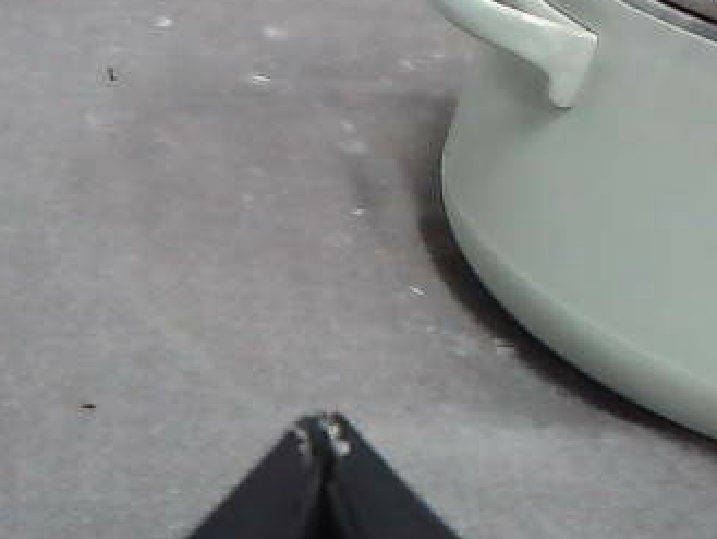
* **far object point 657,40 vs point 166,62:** point 166,62
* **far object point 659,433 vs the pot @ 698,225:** point 659,433
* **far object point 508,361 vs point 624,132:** point 508,361
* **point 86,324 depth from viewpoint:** 13 inches
